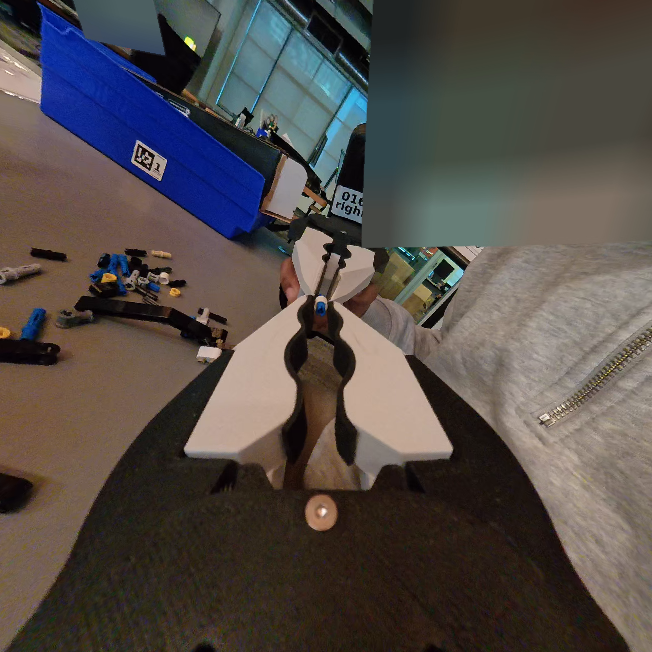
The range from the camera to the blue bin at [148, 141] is 0.347 m.
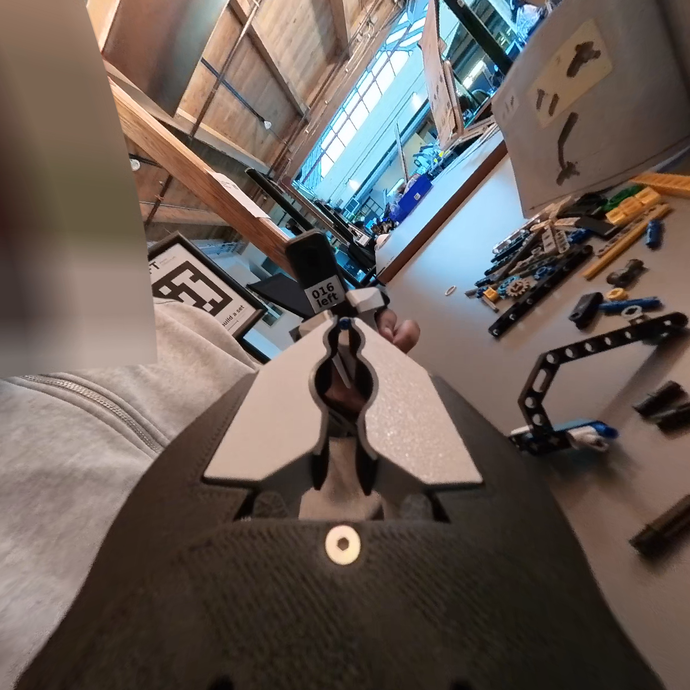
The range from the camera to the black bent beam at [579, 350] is 0.130 m.
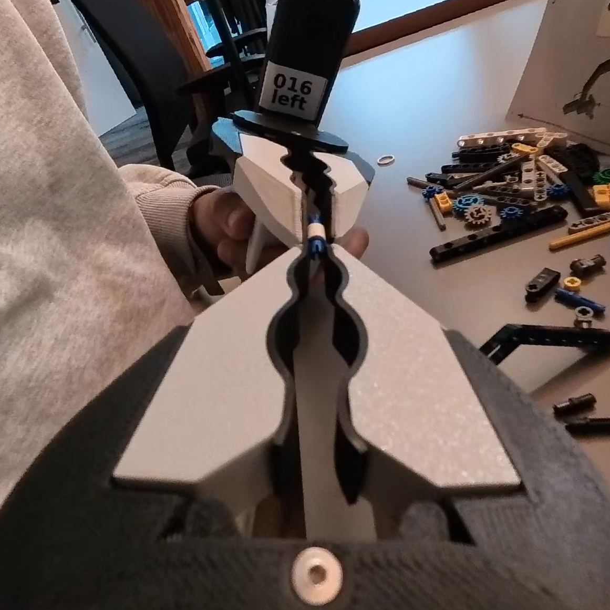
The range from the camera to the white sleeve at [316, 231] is 0.155 m.
